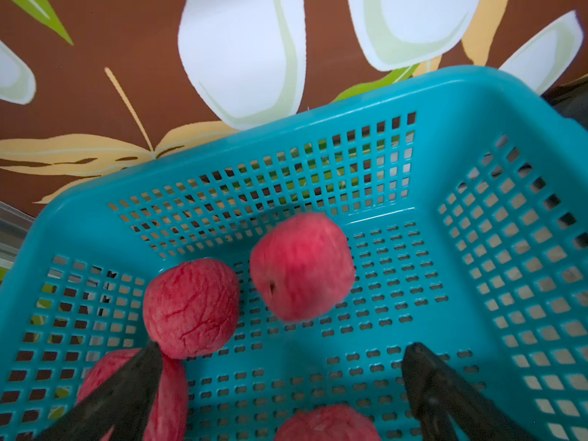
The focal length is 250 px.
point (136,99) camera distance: 16.3 cm.
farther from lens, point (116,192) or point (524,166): Point (116,192).
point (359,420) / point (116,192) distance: 22.4 cm.
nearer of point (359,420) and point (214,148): Point (359,420).
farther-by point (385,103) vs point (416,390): 7.6 cm.
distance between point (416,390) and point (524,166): 13.3 cm.
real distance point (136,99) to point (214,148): 5.8 cm.
